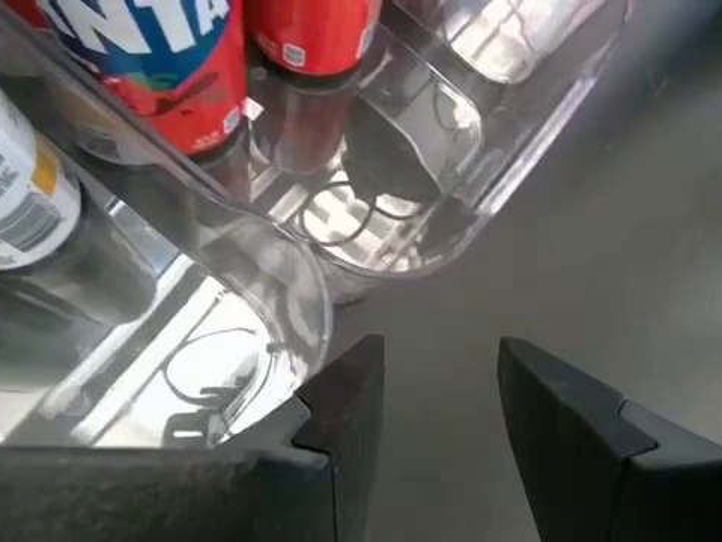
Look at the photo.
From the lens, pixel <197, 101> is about 19.6 cm away.
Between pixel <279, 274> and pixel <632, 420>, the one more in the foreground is pixel <632, 420>.
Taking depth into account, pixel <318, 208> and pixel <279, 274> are 4.0 cm apart.
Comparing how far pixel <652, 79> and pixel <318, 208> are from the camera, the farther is pixel <652, 79>.
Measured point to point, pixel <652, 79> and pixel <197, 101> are 29.7 cm apart.
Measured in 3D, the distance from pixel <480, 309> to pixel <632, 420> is 19.0 cm.
